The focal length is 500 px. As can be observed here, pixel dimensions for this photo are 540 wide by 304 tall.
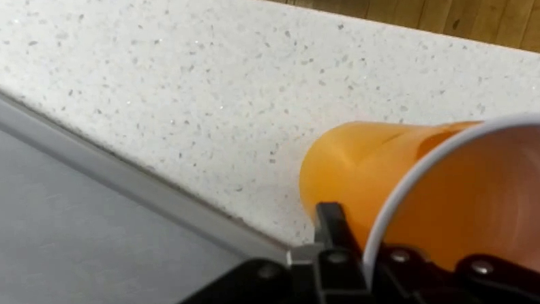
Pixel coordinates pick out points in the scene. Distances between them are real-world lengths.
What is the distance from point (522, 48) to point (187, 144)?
3.497 feet

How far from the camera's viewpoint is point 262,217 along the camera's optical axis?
27.2cm

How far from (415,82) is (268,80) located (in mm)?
75

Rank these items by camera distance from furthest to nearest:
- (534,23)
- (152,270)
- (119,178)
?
(534,23), (152,270), (119,178)

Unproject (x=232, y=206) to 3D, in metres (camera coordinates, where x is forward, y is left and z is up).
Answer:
(0.269, 0.020, -0.030)

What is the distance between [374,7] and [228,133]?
901mm

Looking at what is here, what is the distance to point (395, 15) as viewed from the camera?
1.085 meters

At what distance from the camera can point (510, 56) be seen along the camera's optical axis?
0.261 metres

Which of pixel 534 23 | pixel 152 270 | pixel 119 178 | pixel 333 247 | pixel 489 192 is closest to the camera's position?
pixel 333 247

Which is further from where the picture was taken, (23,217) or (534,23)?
(534,23)

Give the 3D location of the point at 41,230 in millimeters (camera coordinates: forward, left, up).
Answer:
(263, 124, -42)

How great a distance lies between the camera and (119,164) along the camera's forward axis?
0.799ft

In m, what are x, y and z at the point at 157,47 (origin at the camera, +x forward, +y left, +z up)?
(0.248, 0.056, 0.052)

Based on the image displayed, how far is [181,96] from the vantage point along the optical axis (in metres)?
0.254

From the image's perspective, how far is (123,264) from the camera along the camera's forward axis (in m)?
0.271

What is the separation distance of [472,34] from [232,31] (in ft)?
3.238

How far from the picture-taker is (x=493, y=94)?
0.265 meters

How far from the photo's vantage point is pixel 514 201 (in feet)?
0.631

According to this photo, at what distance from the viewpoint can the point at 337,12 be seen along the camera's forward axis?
107.6 centimetres

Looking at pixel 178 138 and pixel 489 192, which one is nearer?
pixel 489 192

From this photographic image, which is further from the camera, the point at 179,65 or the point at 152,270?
the point at 152,270

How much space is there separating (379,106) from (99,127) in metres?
0.145

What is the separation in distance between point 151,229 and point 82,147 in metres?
0.059
